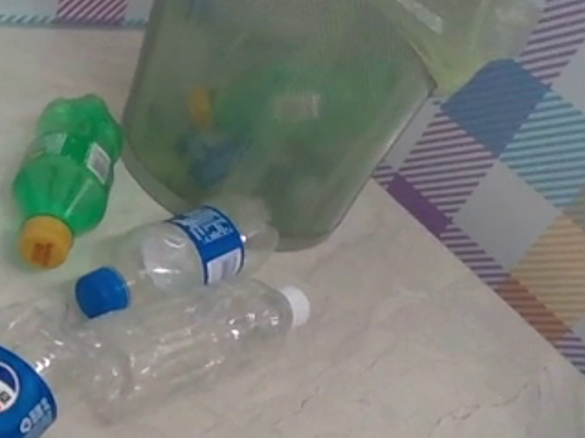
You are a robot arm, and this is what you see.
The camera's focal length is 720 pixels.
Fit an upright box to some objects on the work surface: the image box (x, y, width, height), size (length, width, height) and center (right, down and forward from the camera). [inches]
1. clear plastic container: [83, 280, 227, 142]; [6.2, 1.8, 2.4]; [-2.0, 3.1, 17.0] in

